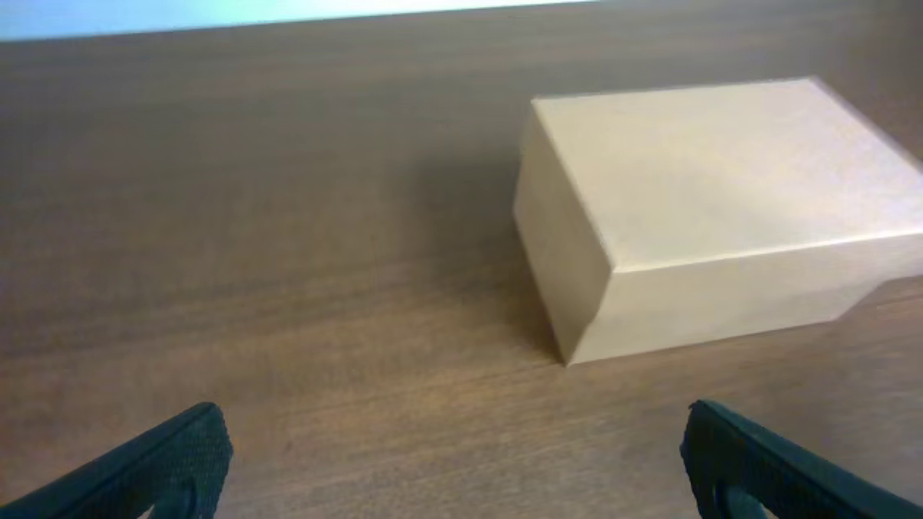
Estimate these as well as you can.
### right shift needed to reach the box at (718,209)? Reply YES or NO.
YES

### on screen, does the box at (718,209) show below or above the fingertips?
above

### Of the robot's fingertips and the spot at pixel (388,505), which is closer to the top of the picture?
the robot's fingertips

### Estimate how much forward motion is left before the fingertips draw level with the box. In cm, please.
14.8

